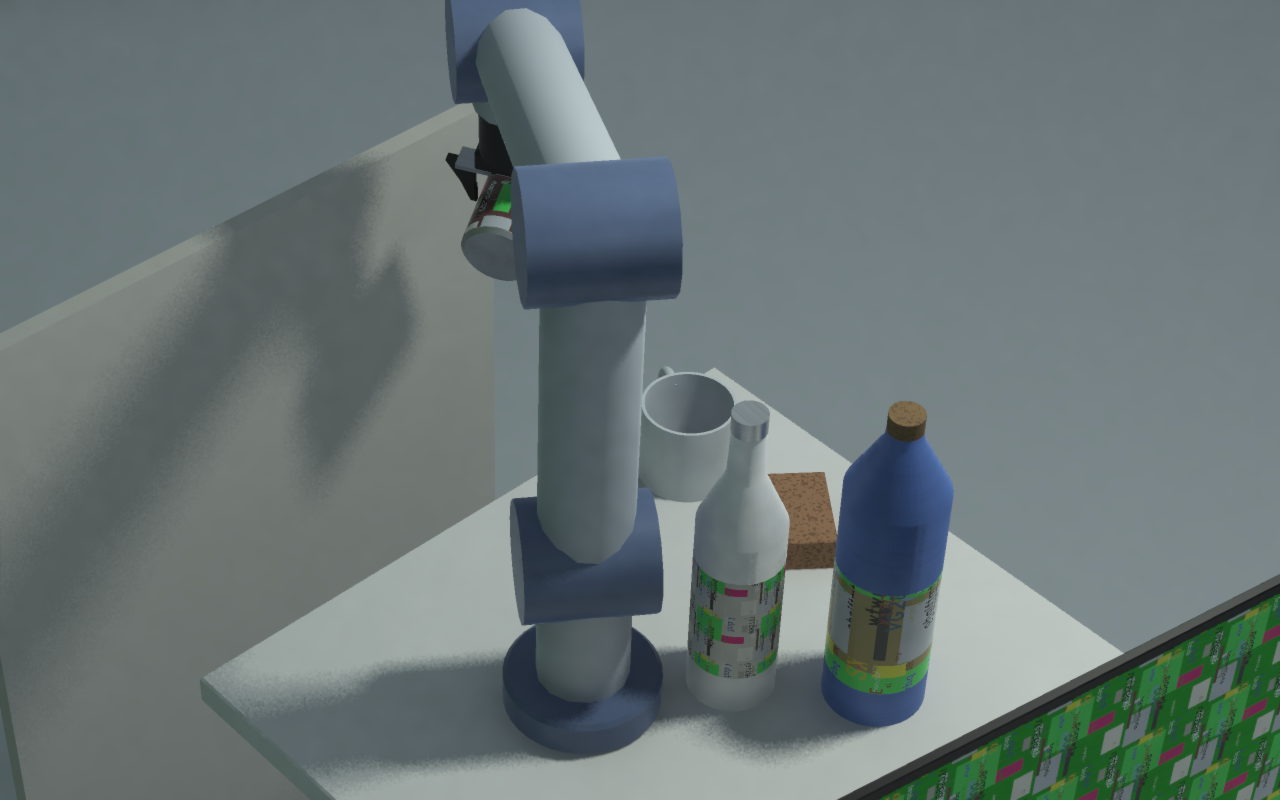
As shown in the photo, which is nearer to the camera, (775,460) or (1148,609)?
(775,460)

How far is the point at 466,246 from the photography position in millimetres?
2537

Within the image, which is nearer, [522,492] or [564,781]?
[564,781]

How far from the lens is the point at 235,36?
14.660 ft

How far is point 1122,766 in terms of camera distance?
1838mm

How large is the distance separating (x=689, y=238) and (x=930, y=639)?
1910 mm

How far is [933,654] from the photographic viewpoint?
2.350 metres

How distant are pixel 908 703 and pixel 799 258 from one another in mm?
1854

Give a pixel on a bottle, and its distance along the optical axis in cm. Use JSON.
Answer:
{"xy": [887, 574], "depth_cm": 216.8}

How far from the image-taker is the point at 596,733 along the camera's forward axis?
2.234 metres

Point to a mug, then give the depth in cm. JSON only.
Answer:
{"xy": [684, 434], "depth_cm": 243.1}

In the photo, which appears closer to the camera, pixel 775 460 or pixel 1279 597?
pixel 1279 597

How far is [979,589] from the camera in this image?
241.1 cm

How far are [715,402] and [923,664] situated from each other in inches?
14.32

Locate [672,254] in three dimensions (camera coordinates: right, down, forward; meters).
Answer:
(0.023, -0.102, 1.925)

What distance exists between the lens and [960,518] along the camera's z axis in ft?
12.021

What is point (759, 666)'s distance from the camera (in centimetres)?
226.7

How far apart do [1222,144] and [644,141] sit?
91.4 centimetres

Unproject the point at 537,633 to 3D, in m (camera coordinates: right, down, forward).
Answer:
(-0.084, 0.191, 2.241)
